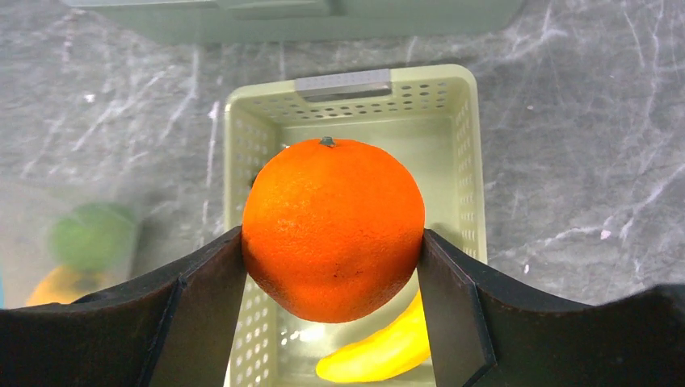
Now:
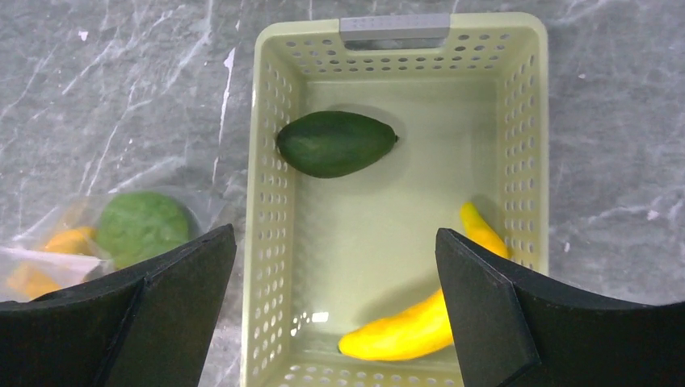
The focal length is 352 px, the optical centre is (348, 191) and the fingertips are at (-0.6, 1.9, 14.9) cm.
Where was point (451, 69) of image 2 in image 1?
[407, 110]
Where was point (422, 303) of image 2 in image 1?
[384, 330]
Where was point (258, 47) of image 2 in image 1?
[228, 107]
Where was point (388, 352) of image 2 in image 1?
[357, 375]
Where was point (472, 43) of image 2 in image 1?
[416, 91]
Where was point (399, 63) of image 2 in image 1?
[357, 109]
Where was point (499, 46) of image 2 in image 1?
[441, 91]
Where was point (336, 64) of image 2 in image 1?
[302, 114]
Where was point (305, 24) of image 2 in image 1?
[267, 86]
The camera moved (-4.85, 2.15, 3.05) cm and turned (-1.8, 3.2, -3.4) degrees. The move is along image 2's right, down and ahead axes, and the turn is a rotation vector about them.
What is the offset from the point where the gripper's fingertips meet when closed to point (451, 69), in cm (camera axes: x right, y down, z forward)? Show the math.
In image 1: (407, 110)
Lens distortion: small
Corrected for the turn = (407, 110) rotated by (1.8, -3.2, 3.4) degrees = (392, 102)
Disparity in x = 392 - 451 = -59 px
Pixels from centre = 392 - 348 = 44 px
Depth = (focal length * move right - pixels from centre * move ahead) / disparity = (352 * (-4.85) - 44 * 3.05) / (-59) = (-1707.2 - 134.2) / (-59) = -1841.4 / (-59) = 31.2 cm
Right of the camera = (x - centre x) * depth / focal length = (451 - 348) * 31.2 / 352 = 9.1 cm
Down from the camera = (y - centre y) * depth / focal length = (69 - 191) * 31.2 / 352 = -10.8 cm
Offset = (right, down, depth) - fingertips = (9.1, -10.8, 31.2) - (-0.6, 1.9, 14.9) = (9.7, -12.7, 16.3) cm
If I closed now, would that point be between the fingertips? no
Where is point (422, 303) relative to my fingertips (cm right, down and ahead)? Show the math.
In image 1: (384, 330)
Lens distortion: small
Corrected for the turn = (384, 330) rotated by (1.8, -3.2, 3.4) degrees = (356, 318)
Disparity in x = 356 - 422 = -66 px
Pixels from centre = 356 - 348 = 8 px
Depth = (focal length * move right - pixels from centre * move ahead) / disparity = (352 * (-4.85) - 8 * 3.05) / (-66) = (-1707.2 - 24.4) / (-66) = -1731.6 / (-66) = 26.2 cm
Right of the camera = (x - centre x) * depth / focal length = (422 - 348) * 26.2 / 352 = 5.5 cm
Down from the camera = (y - centre y) * depth / focal length = (303 - 191) * 26.2 / 352 = 8.3 cm
Offset = (right, down, depth) - fingertips = (5.5, 8.3, 26.2) - (-0.6, 1.9, 14.9) = (6.1, 6.4, 11.3) cm
If I closed now, would that point be between the fingertips? no
